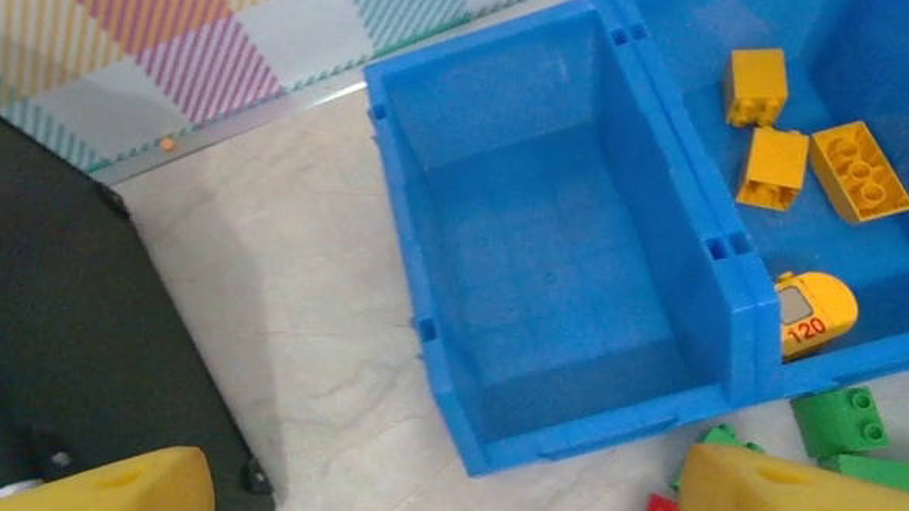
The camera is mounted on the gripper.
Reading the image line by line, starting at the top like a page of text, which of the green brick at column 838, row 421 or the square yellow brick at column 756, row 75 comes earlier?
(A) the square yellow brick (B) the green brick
A
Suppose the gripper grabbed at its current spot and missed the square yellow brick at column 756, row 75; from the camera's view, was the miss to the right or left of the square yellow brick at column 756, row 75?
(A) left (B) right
A
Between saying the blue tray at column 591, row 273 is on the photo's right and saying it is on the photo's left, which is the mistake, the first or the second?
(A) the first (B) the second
B
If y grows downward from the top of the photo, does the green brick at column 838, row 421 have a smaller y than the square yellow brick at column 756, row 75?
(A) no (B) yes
A
